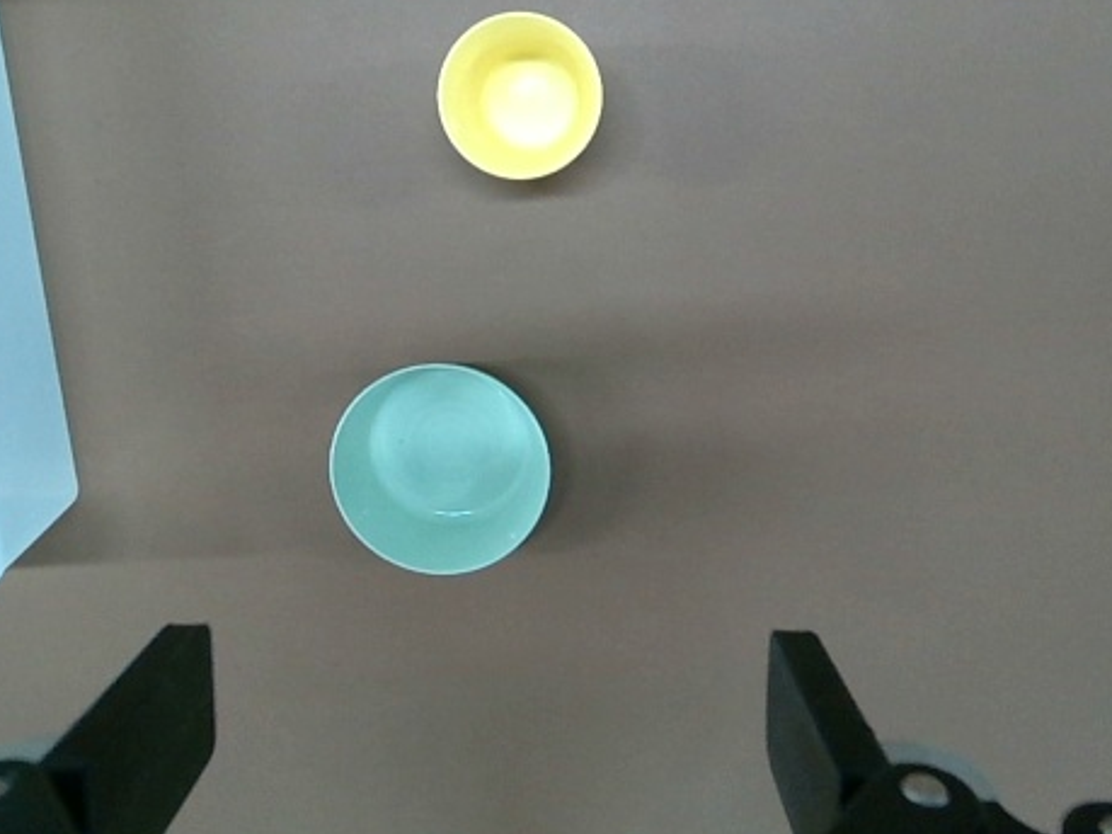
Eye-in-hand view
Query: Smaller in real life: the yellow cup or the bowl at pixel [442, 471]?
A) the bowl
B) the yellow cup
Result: B) the yellow cup
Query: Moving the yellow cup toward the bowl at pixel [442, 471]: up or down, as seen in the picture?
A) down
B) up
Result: A) down
